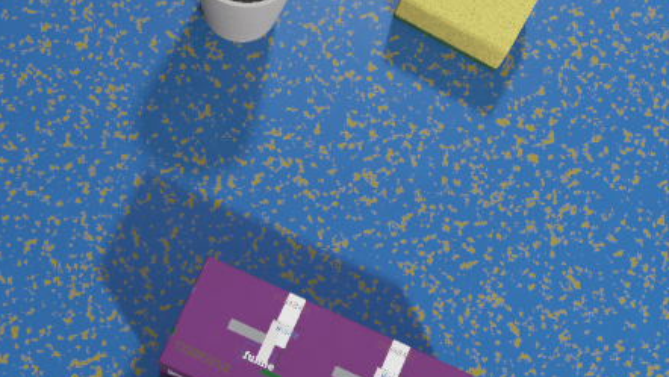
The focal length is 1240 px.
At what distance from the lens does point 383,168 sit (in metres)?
0.896

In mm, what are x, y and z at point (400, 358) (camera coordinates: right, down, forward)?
(42, 108, 792)

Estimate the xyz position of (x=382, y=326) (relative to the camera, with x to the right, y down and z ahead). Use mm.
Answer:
(33, 96, 864)

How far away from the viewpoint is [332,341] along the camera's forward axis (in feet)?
2.591

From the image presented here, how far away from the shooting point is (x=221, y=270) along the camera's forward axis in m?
0.794

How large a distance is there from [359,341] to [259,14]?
0.232 m

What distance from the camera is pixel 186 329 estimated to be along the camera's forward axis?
0.781 meters

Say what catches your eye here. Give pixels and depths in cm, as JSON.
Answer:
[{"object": "box", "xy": [315, 373], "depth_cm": 78.3}, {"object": "sponge", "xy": [465, 3], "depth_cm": 89.8}]

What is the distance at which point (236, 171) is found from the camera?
882mm

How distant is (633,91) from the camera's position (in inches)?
36.80

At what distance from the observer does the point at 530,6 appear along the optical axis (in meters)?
0.903

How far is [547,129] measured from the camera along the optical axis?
3.014 feet
